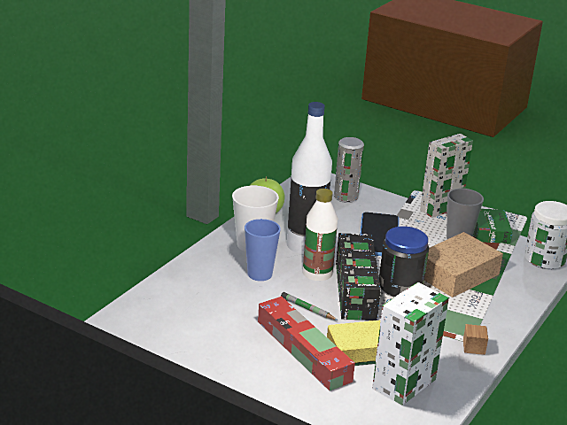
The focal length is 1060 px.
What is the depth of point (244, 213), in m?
2.02
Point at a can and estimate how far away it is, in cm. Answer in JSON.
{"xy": [348, 169], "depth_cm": 222.5}
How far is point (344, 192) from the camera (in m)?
2.25
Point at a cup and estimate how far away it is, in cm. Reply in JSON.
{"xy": [462, 212], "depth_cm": 209.4}
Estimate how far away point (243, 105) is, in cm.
433.1
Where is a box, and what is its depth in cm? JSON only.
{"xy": [461, 264], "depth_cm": 198.3}
